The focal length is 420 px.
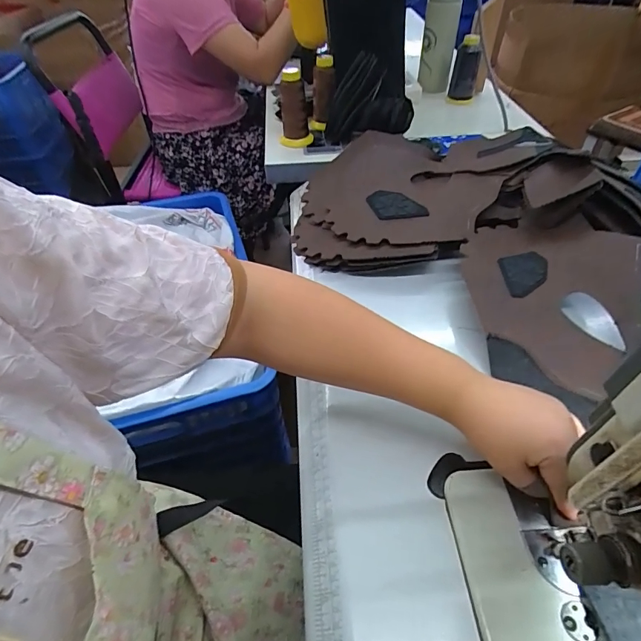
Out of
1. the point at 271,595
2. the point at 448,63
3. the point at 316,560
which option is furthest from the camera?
the point at 448,63

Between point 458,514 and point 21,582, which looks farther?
point 458,514

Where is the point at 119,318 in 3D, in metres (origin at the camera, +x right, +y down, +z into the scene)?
(-0.122, -0.001, 0.251)

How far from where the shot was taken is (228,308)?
0.981ft

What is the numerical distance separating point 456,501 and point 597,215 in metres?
0.400

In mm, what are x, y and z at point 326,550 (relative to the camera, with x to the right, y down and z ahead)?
(5, 190, 342)

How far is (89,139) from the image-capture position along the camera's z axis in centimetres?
99.7

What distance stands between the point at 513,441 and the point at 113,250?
1.028ft

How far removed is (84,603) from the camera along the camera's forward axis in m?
0.245

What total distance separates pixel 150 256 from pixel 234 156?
88.8cm

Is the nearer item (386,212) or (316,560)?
(316,560)

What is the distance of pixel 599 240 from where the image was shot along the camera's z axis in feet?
1.610

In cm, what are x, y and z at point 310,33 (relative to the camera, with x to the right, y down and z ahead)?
(-1.8, -52.2, 75.4)

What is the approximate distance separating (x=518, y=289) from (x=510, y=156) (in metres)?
0.244

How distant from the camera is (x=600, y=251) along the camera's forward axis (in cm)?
48.2

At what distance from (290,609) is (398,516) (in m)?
0.223

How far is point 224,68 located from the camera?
101.2 centimetres

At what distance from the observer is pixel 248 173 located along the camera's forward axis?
3.547 feet

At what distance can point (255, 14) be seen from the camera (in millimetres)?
1053

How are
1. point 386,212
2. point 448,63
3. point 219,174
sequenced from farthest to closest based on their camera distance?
point 219,174, point 448,63, point 386,212

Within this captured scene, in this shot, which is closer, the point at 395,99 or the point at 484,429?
the point at 484,429

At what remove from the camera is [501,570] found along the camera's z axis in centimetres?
32.1

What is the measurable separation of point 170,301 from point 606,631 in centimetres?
37.8
